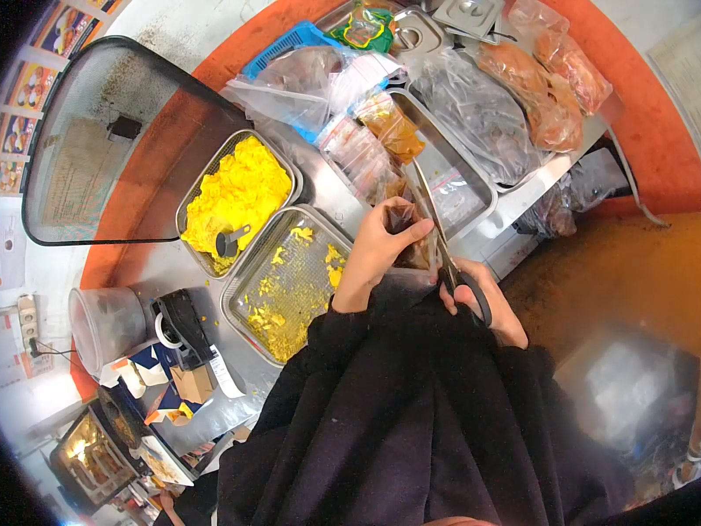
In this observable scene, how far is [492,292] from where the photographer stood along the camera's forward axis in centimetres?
26.7

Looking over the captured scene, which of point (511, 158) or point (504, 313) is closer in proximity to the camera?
point (504, 313)

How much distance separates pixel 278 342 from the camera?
562mm

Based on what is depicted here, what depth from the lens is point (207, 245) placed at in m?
0.542

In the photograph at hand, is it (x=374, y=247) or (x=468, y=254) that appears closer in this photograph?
(x=374, y=247)

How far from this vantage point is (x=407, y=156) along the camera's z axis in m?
0.472

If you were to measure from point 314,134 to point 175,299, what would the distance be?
1.713ft

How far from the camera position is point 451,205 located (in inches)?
18.63

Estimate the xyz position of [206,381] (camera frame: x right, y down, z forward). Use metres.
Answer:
(-0.425, 0.339, 0.645)

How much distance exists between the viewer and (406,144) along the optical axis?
47.3 cm

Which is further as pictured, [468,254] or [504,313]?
[468,254]

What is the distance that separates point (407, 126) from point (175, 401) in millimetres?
931

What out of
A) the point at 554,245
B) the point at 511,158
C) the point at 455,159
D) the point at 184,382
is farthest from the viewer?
the point at 554,245

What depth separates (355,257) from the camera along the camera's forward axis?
0.288 m

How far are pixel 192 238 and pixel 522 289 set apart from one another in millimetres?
1189

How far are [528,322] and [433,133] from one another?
2.354 ft

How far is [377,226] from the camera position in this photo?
11.25 inches

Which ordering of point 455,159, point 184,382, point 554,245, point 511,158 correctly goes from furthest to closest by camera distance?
1. point 554,245
2. point 184,382
3. point 455,159
4. point 511,158

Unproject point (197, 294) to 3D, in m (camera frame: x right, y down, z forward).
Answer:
(-0.406, 0.085, 0.627)

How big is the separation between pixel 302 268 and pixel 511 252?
1159 mm

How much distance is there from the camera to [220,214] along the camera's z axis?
494mm

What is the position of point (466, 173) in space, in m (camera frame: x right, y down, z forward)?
(0.216, -0.171, 0.457)

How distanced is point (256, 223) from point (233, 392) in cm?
46.3
